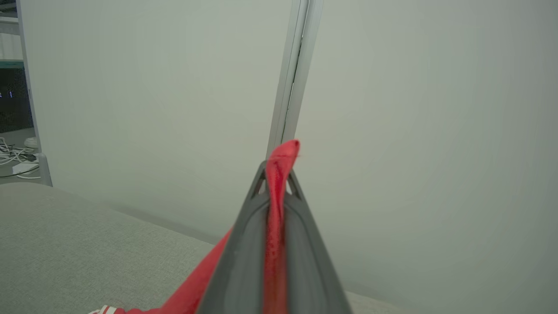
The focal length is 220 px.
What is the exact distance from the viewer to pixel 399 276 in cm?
63.0

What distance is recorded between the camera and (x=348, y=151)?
56.5cm

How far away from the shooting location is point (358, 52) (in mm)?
499

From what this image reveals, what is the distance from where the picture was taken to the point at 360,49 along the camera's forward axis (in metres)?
0.50

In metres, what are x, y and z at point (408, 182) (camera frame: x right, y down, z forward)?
(0.340, 0.073, 0.551)

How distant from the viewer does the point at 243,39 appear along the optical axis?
1.791 feet

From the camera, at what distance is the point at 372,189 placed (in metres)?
0.58

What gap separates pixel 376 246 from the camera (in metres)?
0.62

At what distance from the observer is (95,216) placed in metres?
0.45

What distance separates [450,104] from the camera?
0.48 m

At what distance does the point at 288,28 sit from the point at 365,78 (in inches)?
8.78

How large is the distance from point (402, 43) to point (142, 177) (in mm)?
869

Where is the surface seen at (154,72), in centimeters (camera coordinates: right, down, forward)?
(-36.1, -24.3, 62.3)

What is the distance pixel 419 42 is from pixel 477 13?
124 mm

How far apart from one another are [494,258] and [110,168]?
124.8 cm

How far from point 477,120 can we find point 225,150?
64.3 cm

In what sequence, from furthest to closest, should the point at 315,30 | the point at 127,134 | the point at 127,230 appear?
the point at 127,134 > the point at 315,30 > the point at 127,230

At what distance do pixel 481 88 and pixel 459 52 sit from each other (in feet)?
0.32

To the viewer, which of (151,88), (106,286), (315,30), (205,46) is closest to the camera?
(106,286)

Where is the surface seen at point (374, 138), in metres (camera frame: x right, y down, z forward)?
(0.246, -0.041, 0.542)

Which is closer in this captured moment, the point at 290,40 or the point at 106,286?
the point at 106,286

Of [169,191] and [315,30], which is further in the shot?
[169,191]
